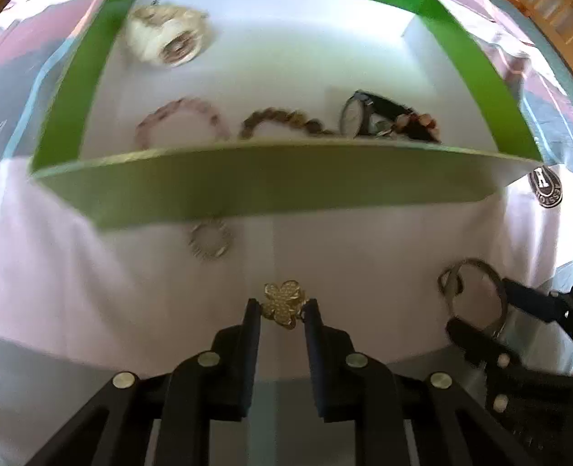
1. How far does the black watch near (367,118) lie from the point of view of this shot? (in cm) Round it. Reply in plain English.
The depth is 15 centimeters.
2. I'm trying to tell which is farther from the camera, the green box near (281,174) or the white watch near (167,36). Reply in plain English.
That would be the white watch.
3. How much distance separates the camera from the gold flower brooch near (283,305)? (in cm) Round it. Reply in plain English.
About 12 centimeters.
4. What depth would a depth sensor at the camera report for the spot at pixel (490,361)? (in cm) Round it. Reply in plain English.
I'd estimate 11 centimeters.
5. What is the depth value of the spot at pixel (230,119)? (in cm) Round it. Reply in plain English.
17 centimeters, roughly.
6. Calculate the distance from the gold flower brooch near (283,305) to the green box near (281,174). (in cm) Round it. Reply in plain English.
~6 centimeters
